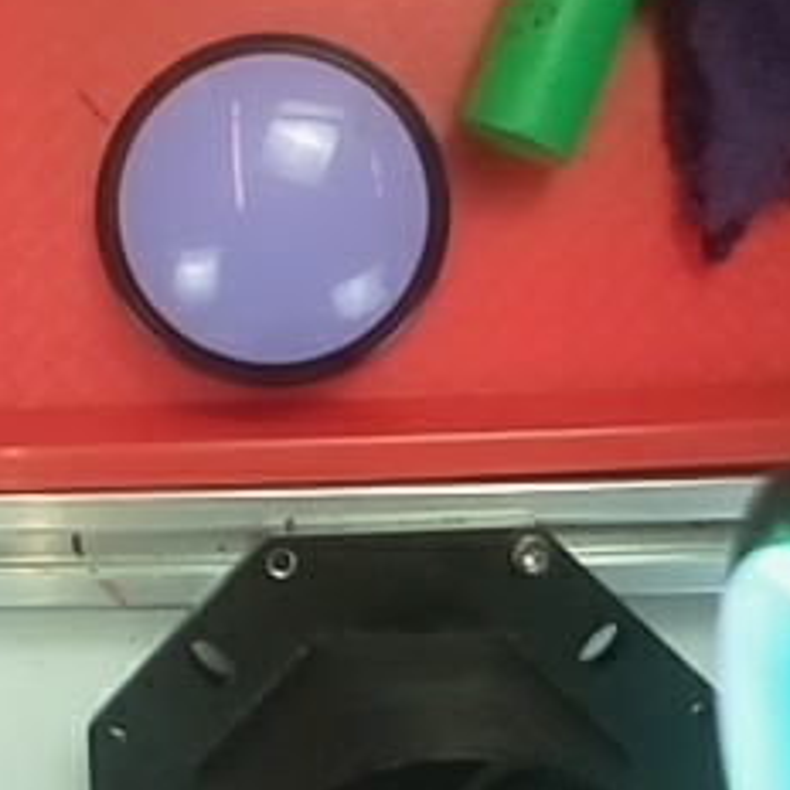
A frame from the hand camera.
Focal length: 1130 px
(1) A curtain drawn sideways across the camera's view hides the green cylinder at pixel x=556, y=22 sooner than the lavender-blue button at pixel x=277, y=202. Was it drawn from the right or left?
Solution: right
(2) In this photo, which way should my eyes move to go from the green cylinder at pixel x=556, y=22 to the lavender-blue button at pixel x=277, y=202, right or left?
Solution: left
